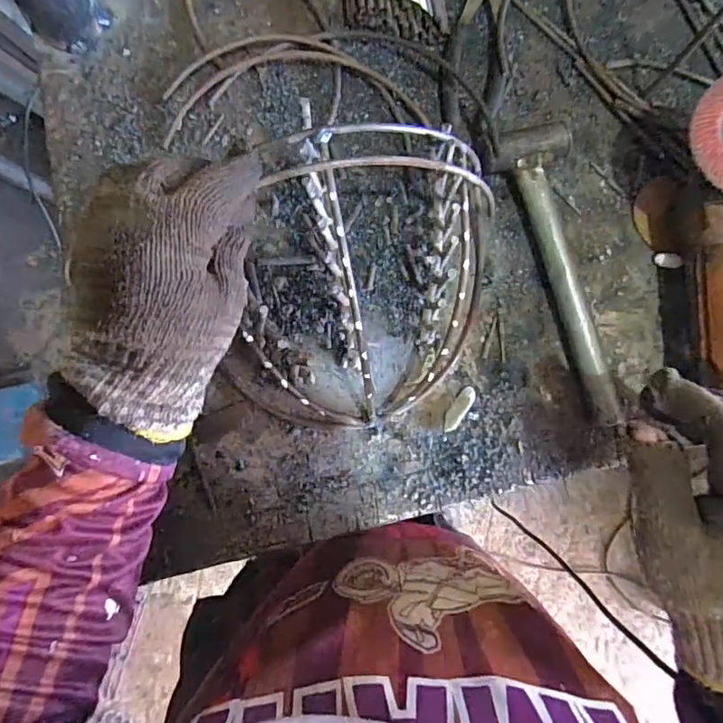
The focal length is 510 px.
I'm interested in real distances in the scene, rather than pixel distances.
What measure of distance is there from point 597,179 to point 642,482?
0.879 feet

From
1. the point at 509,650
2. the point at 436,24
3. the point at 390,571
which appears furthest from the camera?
the point at 436,24

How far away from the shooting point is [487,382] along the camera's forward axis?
15.84 inches

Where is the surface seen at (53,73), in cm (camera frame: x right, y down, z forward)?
(-24.3, -22.8, 38.8)

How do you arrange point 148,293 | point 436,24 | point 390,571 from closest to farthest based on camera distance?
1. point 148,293
2. point 390,571
3. point 436,24

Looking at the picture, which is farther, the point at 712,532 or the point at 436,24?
the point at 436,24

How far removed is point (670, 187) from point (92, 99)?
0.478 meters

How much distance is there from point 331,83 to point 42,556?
37.9 cm

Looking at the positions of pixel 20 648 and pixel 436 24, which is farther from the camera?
pixel 436 24

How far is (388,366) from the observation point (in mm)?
400

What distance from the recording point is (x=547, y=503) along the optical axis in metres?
1.257

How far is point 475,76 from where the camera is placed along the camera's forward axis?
1.353 feet

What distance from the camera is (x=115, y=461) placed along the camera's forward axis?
264mm

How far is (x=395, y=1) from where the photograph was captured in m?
0.382

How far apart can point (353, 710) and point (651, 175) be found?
0.438 meters

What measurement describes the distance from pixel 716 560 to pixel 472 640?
0.426 ft

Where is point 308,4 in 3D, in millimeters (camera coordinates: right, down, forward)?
(-45, -304, 405)

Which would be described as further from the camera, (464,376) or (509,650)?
(464,376)

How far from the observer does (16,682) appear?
250 mm

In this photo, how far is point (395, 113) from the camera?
16.05 inches

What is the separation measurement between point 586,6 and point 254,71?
0.984 feet

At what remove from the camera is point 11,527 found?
0.258 m

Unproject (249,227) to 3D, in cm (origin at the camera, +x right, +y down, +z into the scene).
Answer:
(-8.8, -10.7, 39.5)
